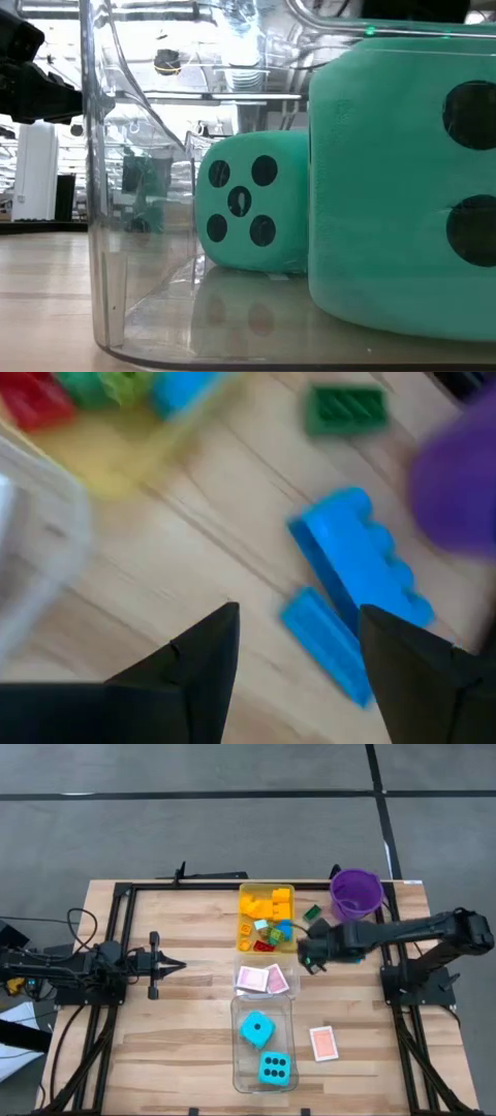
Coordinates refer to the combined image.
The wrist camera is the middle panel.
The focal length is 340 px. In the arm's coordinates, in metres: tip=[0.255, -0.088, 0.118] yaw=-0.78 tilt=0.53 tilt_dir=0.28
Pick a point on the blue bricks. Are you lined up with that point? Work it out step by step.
Blue bricks: at (358, 595)
Going straight down, the gripper lands at: (232, 604)
Error right in the picture ≈ 0.083 m
Error up in the picture ≈ 0.006 m
Picture right, in the arm's axes = (cos(yaw), sin(yaw)) = (cos(-0.78), sin(-0.78)) = (0.711, -0.703)
Picture up, in the arm's axes = (-sin(yaw), cos(yaw)) = (0.703, 0.711)
Move = error right × picture right + error up × picture up = 0.083 × (0.711, -0.703) + 0.006 × (0.703, 0.711) = (0.063, -0.054) m
Goal = tip + move = (0.255, -0.088) + (0.063, -0.054) = (0.318, -0.142) m
Distance to move = √(0.063² + (-0.054)²) = 0.083 m
Lined up (within 0.02 m)? 0.083 ≥ 0.02, so no
